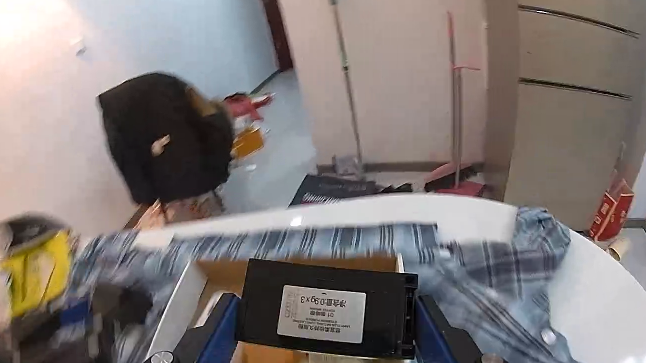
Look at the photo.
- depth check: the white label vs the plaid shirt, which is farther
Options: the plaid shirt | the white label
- the plaid shirt
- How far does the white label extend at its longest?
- 1.2 inches.
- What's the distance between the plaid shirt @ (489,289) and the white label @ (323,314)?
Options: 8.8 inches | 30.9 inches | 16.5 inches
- 8.8 inches
